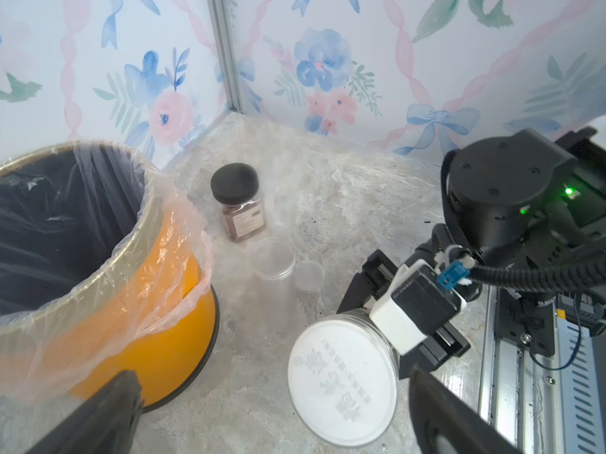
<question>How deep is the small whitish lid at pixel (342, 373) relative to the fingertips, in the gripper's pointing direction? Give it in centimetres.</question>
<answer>About 4.3 cm.</answer>
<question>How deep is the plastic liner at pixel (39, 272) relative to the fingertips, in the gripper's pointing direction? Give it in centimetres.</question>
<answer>About 23.6 cm.</answer>
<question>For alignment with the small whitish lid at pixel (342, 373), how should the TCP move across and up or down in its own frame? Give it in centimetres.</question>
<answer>The gripper should go 3.9 cm right and 5.5 cm down.</answer>
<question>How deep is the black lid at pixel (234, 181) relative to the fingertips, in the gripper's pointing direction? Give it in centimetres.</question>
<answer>About 40.6 cm.</answer>
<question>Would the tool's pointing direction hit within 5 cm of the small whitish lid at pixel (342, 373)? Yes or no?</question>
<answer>no</answer>
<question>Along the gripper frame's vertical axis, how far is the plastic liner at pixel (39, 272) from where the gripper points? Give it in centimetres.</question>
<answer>The up/down offset of the plastic liner at pixel (39, 272) from the tool axis, in the gripper frame, is 13.2 cm down.</answer>
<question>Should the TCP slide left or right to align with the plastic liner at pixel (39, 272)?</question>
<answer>Pretty sure it's left.</answer>
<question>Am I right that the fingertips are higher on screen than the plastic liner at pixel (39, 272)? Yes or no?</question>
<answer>No.</answer>
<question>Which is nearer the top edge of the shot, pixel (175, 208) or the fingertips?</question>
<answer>Pixel (175, 208) is closer to the top edge than the fingertips.</answer>
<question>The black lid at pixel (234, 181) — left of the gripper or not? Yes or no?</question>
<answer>yes</answer>
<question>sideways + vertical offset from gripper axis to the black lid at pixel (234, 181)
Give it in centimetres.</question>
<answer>The sideways and vertical offset from the gripper's axis to the black lid at pixel (234, 181) is 7.0 cm left and 7.5 cm down.</answer>
